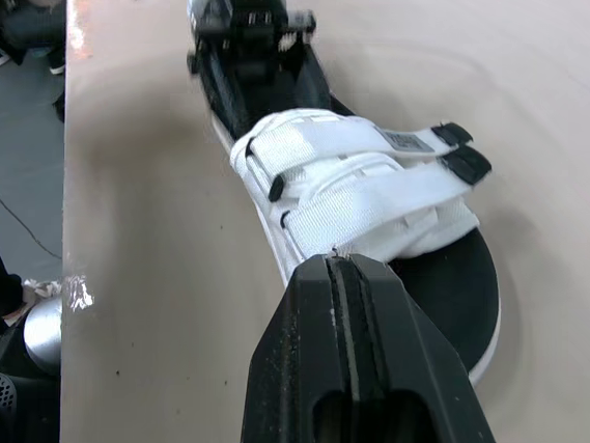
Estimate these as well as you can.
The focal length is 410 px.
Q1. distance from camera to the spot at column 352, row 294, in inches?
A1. It's roughly 2.8 inches from the lens.

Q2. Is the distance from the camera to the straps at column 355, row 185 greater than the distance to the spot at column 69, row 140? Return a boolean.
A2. false

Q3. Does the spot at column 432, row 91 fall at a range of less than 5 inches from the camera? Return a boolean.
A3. false

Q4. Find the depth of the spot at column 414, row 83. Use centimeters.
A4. About 29.9 centimeters from the camera.

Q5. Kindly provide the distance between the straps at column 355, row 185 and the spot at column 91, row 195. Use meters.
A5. roughly 0.199 meters

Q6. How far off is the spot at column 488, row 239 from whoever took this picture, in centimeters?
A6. I'd say 20.5 centimeters.

